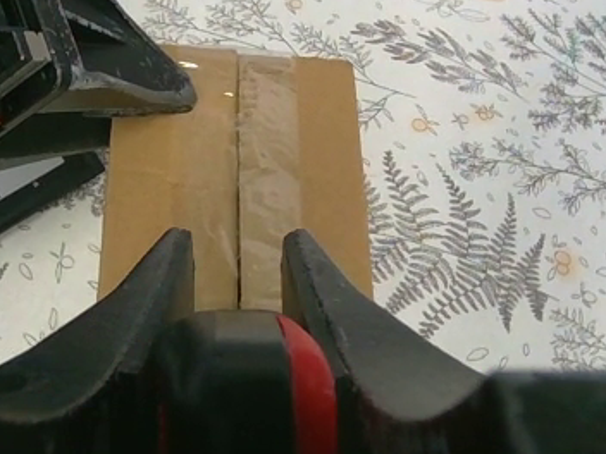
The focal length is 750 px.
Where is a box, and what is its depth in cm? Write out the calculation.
Position in the image: (241, 171)
Edges: (109, 171), (363, 190)
Apparent span = √((363 − 109)² + (190 − 171)²) = 255 px
True span ≈ 9.3 cm
Distance = focal length × true span / apparent span = 750 × 9.3 / 255 = 27.4 cm
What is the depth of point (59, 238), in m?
0.384
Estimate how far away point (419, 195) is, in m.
0.413
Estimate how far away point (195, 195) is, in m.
0.270
